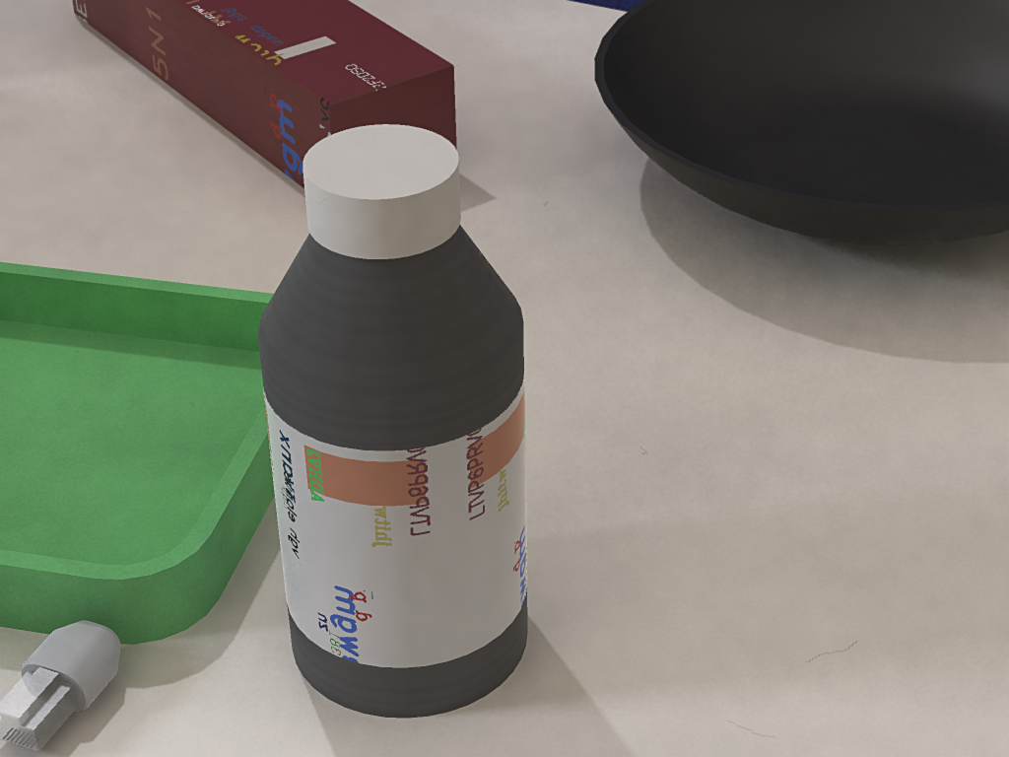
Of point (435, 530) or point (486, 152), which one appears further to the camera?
point (486, 152)

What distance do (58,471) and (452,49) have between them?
10.51 inches

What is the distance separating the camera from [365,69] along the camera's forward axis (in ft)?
1.93

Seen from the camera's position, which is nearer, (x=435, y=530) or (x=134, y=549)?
(x=435, y=530)

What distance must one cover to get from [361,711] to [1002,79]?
13.38 inches

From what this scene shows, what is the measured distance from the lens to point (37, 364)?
20.61 inches

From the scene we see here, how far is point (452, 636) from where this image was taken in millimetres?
404

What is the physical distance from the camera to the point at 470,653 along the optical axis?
41.0 centimetres

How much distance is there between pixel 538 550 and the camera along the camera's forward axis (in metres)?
0.46

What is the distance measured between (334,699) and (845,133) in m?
0.29

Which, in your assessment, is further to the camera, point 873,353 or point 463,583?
point 873,353

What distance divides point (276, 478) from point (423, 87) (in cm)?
22.2

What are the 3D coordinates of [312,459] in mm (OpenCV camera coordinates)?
(-38, 16, 380)

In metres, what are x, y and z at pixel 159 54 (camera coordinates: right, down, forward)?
(-0.120, -0.113, 0.665)

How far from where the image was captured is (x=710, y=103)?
631 mm

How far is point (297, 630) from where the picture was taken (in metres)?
0.42

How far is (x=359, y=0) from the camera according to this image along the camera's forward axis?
726 millimetres

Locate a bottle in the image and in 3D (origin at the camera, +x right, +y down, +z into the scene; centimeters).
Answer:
(397,434), at (-2.1, 1.1, 37.1)

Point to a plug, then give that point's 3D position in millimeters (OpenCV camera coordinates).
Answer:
(58, 682), at (-96, 66, 412)
